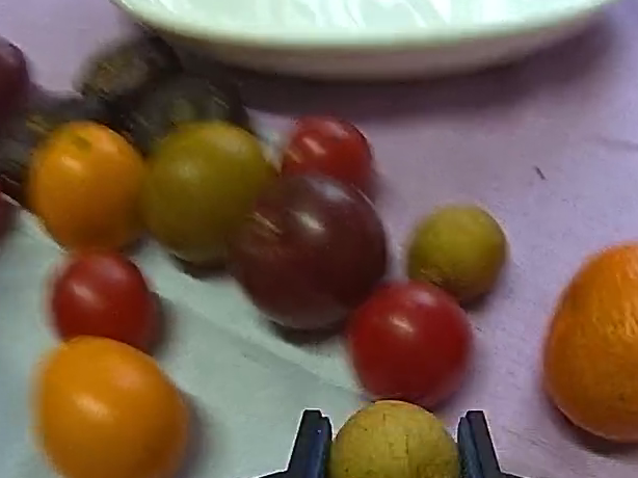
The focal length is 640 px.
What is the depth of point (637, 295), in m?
0.128
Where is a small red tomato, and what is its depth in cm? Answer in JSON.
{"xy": [411, 333], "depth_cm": 13.8}
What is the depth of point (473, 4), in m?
0.258
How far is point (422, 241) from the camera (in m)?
0.160
